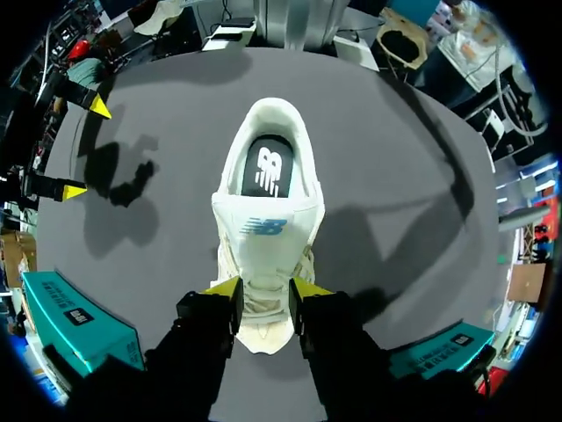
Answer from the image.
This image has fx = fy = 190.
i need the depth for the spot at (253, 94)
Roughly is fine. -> 28 centimeters
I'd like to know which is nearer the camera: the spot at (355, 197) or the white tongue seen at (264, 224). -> The white tongue seen at (264, 224)
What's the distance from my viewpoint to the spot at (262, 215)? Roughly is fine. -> 10 centimeters
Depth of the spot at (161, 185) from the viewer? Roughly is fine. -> 25 centimeters
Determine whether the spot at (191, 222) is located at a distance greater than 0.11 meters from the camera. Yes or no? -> Yes
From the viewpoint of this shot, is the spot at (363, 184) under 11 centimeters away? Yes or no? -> No
